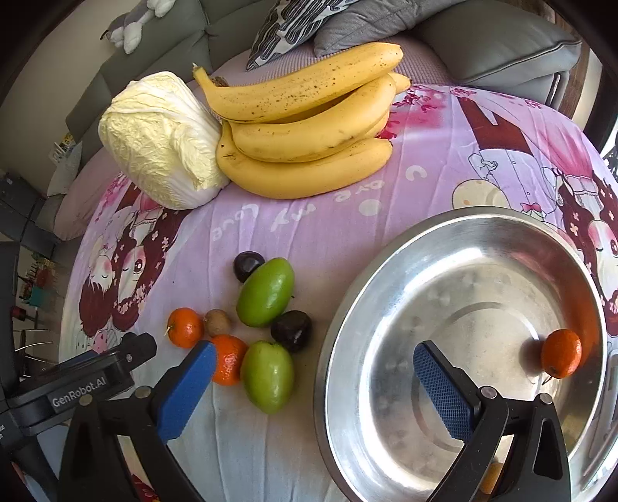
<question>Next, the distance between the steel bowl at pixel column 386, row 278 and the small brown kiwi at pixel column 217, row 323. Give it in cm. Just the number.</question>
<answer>13.3</answer>
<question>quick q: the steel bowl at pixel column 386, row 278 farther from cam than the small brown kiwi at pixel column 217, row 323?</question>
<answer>no</answer>
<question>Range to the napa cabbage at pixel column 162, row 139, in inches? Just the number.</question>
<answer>5.6</answer>
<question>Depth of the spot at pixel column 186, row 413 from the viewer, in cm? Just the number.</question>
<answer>6.9</answer>
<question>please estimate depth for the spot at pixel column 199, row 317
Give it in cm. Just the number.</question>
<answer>19.6</answer>
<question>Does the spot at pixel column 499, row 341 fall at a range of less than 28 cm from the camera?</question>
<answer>yes</answer>
